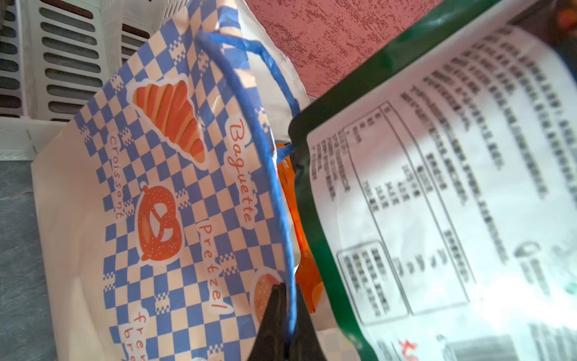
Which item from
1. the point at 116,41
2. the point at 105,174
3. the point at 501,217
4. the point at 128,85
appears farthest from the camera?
the point at 116,41

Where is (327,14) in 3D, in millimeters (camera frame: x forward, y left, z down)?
(485, -98, -370)

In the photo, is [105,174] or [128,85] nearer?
[128,85]

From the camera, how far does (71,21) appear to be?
310 mm

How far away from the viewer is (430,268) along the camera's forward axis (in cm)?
6.2

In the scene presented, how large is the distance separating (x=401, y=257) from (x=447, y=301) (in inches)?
0.67

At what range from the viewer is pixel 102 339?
17.1 cm

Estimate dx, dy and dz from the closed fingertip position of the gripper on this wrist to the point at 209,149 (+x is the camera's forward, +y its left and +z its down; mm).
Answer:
(21, 44, -66)

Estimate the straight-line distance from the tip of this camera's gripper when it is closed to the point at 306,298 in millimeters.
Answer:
106

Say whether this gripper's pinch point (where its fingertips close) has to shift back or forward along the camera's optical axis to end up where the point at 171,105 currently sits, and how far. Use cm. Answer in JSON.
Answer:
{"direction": "forward", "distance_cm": 2.8}

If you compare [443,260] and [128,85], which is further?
[128,85]

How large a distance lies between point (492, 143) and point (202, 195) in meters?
0.130

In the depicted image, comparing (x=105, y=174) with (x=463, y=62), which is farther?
(x=105, y=174)

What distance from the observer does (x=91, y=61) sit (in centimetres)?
31.4

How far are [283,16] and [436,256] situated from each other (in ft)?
1.792

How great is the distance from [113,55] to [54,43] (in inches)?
2.58

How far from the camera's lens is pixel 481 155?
0.055 m

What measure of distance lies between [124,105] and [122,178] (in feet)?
0.166

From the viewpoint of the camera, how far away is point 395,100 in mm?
72

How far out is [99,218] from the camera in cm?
16.8

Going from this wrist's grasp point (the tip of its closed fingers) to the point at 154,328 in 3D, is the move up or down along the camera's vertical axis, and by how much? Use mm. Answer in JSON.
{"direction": "down", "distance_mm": 50}

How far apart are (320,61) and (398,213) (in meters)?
0.679

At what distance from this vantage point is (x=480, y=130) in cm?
5.5

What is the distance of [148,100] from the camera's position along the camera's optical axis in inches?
5.08

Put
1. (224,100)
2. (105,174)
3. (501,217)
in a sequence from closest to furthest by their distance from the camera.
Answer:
(501,217) → (224,100) → (105,174)

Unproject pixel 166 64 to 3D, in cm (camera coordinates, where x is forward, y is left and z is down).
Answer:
(11.9, 7.1, -6.3)

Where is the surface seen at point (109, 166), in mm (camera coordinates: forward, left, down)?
(156, 137, -9)
